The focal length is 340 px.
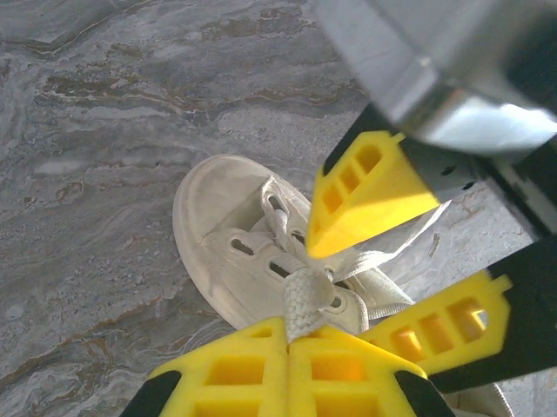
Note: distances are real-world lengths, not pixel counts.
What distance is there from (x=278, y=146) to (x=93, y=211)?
16.3 centimetres

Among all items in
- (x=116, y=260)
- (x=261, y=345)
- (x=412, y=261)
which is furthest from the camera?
(x=412, y=261)

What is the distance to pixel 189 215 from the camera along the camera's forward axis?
228mm

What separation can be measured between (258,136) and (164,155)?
8.6 cm

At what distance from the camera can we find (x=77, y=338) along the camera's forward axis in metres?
0.232

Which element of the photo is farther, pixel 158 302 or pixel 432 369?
pixel 158 302

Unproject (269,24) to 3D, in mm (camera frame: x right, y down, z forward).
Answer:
(-15, -204, 374)

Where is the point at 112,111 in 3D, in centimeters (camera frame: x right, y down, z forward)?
(-15.3, -8.8, 30.5)

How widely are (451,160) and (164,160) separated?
23.5 centimetres

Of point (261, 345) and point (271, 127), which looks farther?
point (271, 127)

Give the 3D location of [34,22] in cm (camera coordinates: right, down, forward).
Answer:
(-24.4, -18.4, 33.2)

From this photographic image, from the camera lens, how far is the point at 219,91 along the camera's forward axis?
329 mm

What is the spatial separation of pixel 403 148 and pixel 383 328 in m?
0.061

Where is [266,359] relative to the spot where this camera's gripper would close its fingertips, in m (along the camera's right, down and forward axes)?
(-0.005, -0.005, -0.024)

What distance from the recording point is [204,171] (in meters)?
0.238

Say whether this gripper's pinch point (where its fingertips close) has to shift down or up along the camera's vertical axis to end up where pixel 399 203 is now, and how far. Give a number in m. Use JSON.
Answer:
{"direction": "up", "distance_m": 0.037}

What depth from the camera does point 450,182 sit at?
0.140 m

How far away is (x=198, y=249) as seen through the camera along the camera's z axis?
0.735ft

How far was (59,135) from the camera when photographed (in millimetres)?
288

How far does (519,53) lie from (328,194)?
4.04 inches

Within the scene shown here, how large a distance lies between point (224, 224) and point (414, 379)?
6.99 inches

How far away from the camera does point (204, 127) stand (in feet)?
1.021

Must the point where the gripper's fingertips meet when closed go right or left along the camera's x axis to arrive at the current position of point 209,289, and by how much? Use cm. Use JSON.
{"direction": "left", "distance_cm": 5.0}

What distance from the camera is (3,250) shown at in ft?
0.810

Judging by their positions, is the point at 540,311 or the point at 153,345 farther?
the point at 153,345

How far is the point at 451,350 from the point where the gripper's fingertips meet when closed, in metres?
0.046

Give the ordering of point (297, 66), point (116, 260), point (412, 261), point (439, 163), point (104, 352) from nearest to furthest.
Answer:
point (439, 163)
point (104, 352)
point (116, 260)
point (412, 261)
point (297, 66)
